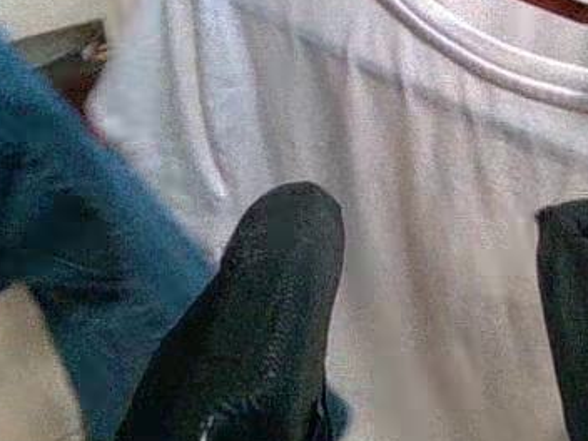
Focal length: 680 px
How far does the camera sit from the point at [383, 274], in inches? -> Around 14.3 inches.
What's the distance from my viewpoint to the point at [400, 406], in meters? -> Around 0.402 meters.
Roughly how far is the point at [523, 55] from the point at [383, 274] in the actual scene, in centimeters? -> Around 14.6 centimeters.
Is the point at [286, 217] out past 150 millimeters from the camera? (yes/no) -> No.
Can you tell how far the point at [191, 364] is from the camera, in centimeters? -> Around 6.8 centimeters.
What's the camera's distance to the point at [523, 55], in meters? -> Around 0.262 meters.
